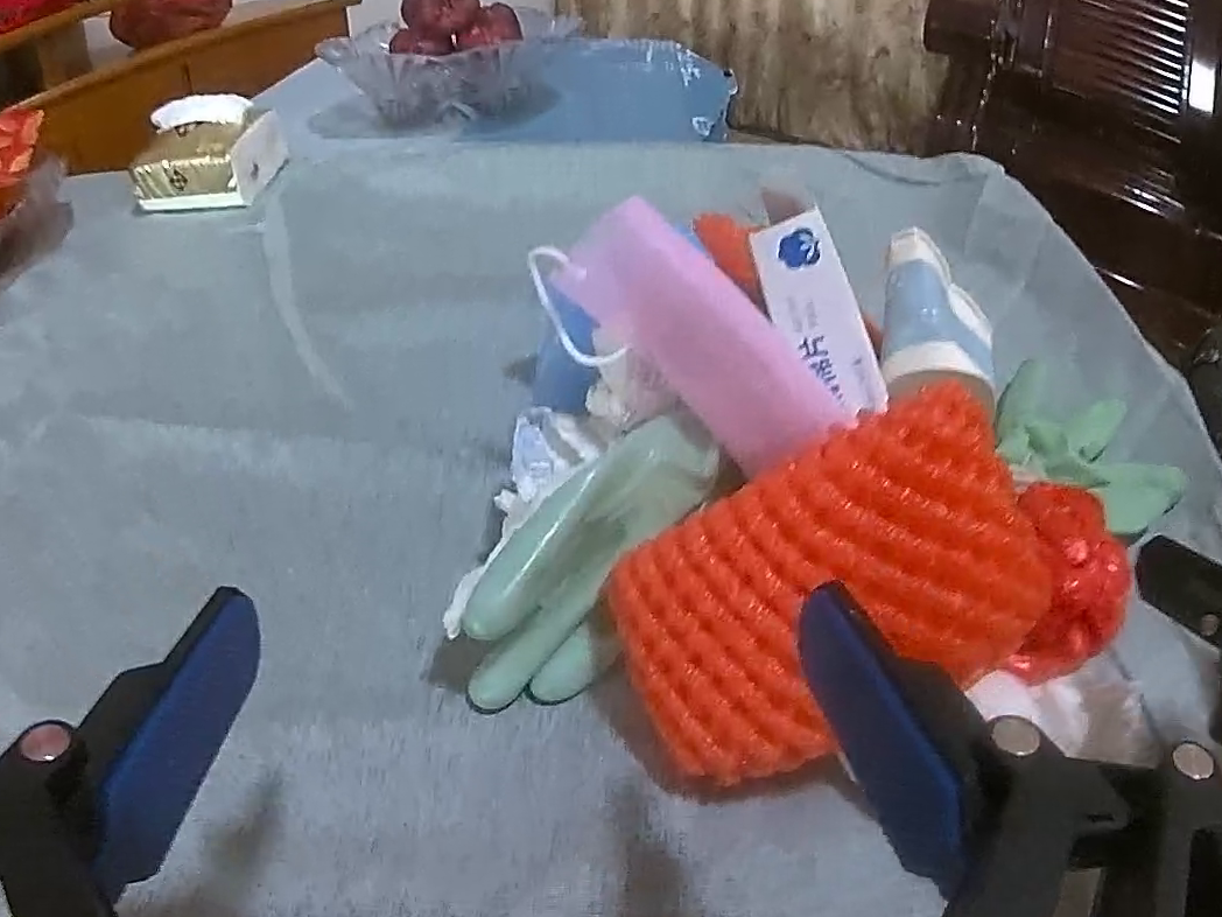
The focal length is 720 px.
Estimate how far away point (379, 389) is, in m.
0.325
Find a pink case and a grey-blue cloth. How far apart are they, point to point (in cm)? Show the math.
Pink case: pixel (634, 272), depth ≈ 21.4 cm
Grey-blue cloth: pixel (414, 903), depth ≈ 14.8 cm
Difference across the image ≈ 17.9 cm
Depth difference = 21.4 − 14.8 = 6.6 cm
Straight-line distance = √(difference across the image² + depth difference²) = √(17.9² + 6.6²) = 19.1 cm
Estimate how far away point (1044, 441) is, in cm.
23.4
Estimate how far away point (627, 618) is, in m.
0.178
